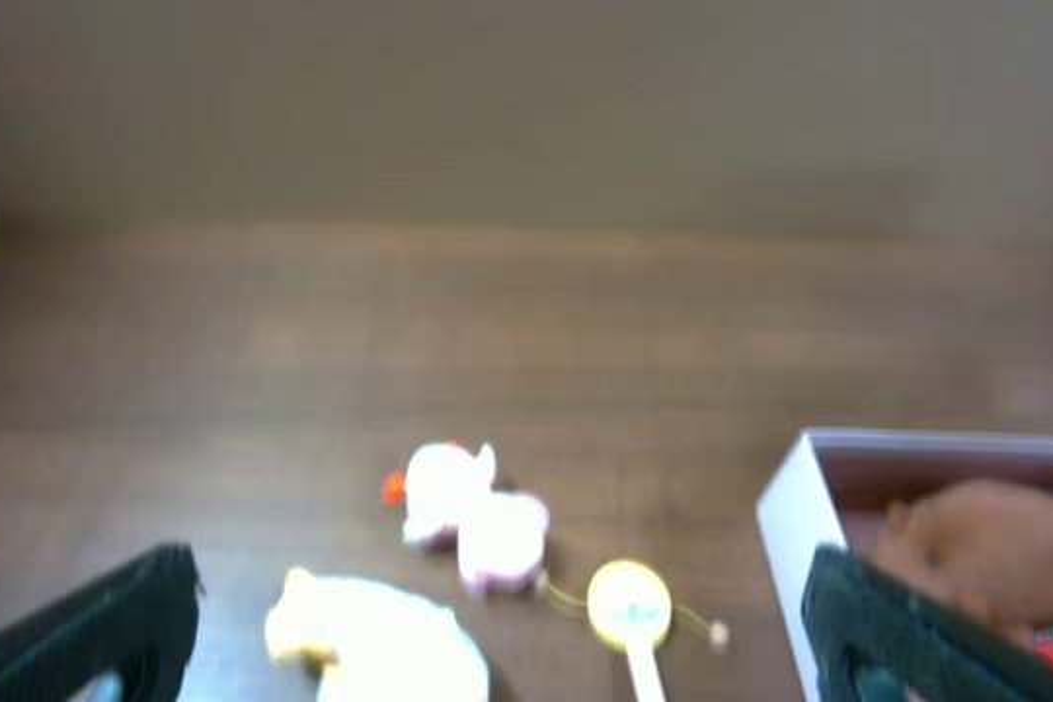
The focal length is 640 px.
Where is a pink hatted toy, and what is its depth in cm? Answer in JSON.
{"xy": [496, 523], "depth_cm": 37.0}
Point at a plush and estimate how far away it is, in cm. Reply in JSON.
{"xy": [991, 546], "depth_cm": 34.3}
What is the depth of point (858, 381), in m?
0.527
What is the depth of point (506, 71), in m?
0.537
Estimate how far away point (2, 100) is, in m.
0.569
